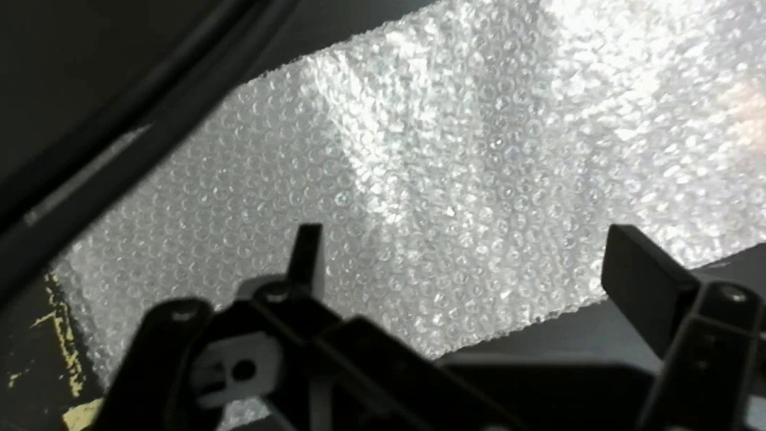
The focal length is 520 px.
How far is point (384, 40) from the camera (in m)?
0.339
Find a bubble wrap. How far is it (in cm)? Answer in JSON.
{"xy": [581, 99], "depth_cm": 33.1}
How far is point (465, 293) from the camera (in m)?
0.343
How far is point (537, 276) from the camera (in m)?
0.341
